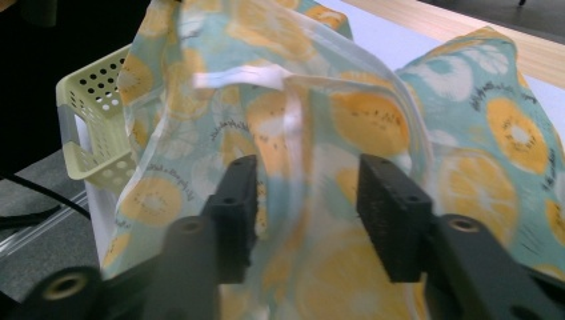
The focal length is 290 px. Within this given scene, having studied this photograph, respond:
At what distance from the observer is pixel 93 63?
0.393 metres

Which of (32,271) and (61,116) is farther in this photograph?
(32,271)

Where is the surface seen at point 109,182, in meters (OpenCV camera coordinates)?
(-0.171, 0.022, 0.286)

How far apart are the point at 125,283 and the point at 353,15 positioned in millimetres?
516

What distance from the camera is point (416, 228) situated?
71 mm

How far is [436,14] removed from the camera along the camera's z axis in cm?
46.0

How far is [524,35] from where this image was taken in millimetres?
389

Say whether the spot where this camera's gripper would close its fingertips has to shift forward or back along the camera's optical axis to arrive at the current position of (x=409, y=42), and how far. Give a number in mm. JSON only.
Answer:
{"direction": "forward", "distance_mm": 290}

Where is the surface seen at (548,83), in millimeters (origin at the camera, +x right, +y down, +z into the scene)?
(283, -81, 306)

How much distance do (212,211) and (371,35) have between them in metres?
0.439

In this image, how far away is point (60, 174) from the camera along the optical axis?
52.92 inches

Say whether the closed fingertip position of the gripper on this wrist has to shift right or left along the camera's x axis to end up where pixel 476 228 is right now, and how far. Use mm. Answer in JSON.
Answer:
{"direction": "right", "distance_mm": 36}

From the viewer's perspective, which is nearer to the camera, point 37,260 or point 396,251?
point 396,251

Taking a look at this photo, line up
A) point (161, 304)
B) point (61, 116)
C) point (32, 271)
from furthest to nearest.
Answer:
point (32, 271) → point (61, 116) → point (161, 304)

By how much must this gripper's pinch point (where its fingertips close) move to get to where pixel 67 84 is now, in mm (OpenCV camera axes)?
(-291, -105, 266)

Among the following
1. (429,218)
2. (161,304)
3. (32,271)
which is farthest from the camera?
(32,271)

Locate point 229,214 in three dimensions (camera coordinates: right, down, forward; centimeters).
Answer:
(-1.3, 1.4, 7.3)

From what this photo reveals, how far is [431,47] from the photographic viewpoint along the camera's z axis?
385 millimetres

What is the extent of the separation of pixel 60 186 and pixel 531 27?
7.444ft

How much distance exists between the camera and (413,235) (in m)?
0.071

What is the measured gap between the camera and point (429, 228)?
0.233 feet

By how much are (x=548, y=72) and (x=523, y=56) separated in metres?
0.038

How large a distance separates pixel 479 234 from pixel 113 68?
0.470m

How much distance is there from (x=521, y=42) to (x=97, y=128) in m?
0.579

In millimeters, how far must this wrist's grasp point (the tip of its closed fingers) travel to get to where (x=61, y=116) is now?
345

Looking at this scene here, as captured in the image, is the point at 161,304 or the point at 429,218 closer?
the point at 161,304

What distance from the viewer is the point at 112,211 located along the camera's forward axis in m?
0.340
